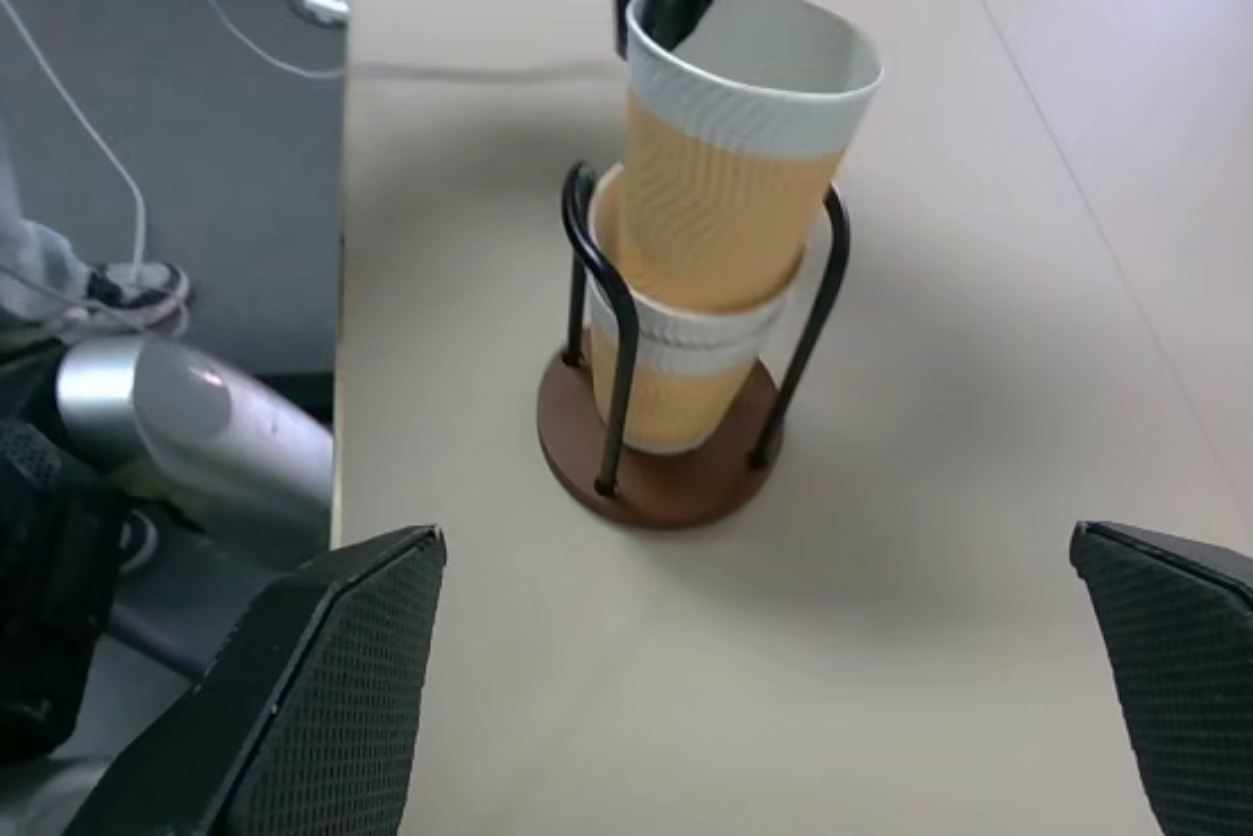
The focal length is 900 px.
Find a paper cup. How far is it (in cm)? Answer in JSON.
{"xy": [746, 114], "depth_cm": 22.1}
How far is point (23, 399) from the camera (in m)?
0.454
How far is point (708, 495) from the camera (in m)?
0.360
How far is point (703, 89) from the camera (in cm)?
22.0
